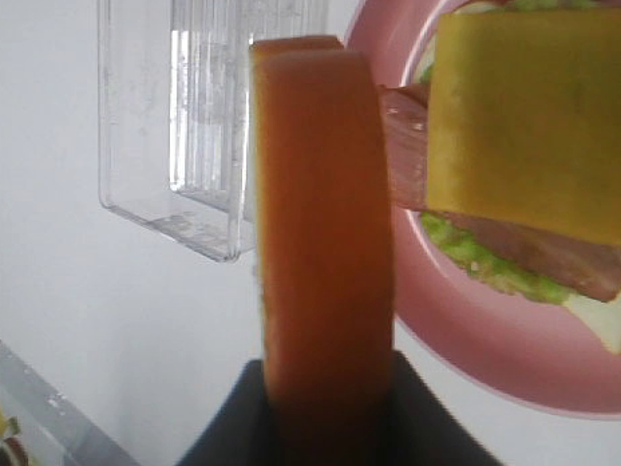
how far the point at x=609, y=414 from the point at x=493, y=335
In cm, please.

about 6.2 centimetres

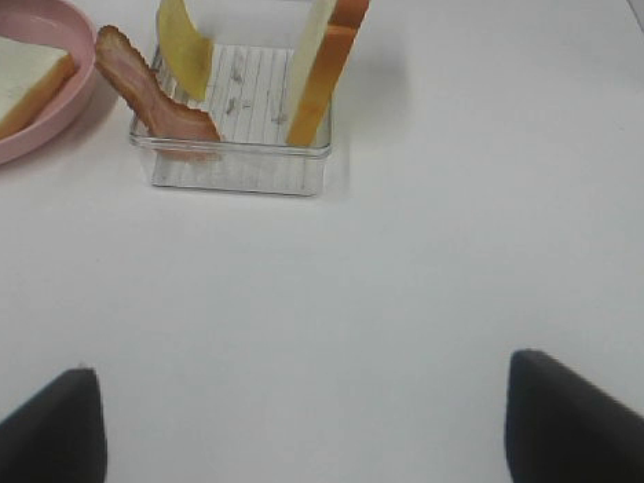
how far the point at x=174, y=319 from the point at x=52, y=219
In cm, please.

about 11.8 centimetres

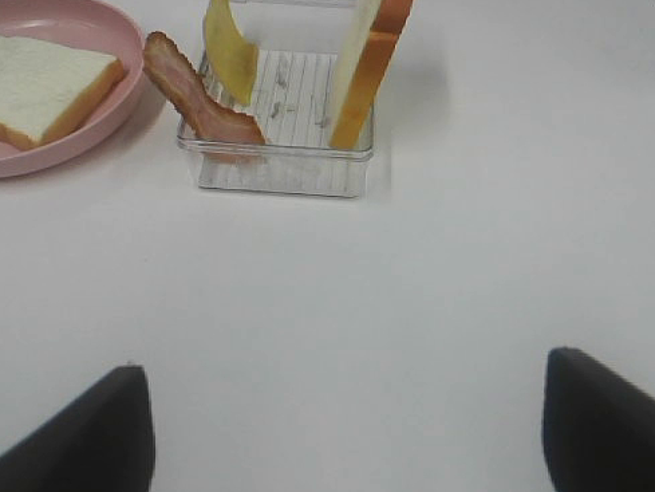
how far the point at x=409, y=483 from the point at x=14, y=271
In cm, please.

about 27.5 centimetres

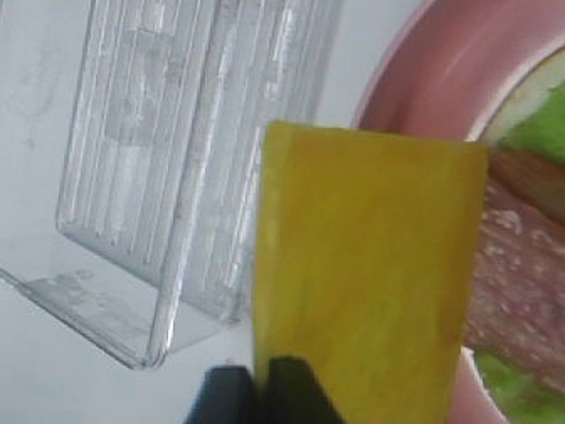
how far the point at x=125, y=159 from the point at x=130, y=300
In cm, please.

about 6.5 centimetres

